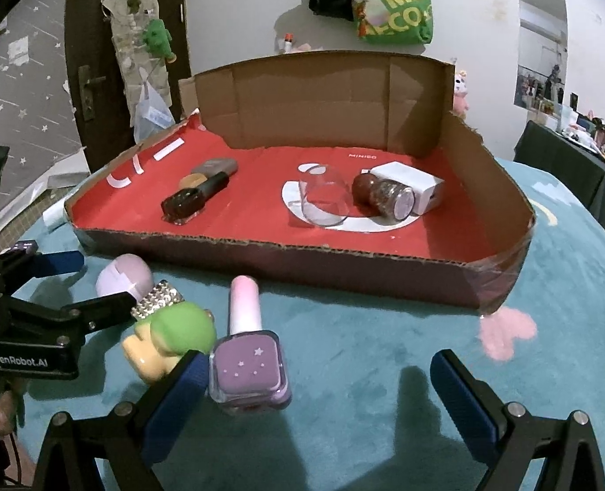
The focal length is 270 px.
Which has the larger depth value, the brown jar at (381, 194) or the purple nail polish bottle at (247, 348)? brown jar
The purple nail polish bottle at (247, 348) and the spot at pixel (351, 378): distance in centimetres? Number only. 5.1
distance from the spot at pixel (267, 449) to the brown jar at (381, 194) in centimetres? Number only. 18.9
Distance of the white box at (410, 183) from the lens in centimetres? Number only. 20.8
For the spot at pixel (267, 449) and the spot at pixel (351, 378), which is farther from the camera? spot at pixel (351, 378)
